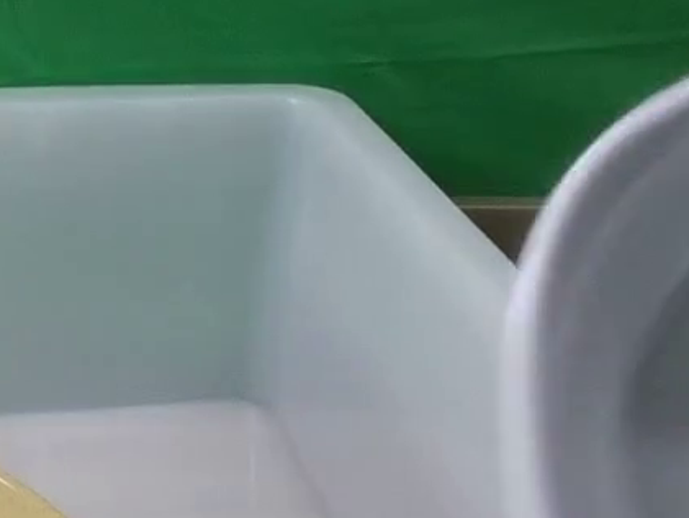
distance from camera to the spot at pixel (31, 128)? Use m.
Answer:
0.628m
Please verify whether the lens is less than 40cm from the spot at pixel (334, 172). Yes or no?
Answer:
no
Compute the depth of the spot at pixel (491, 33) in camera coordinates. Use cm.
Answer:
68.9cm
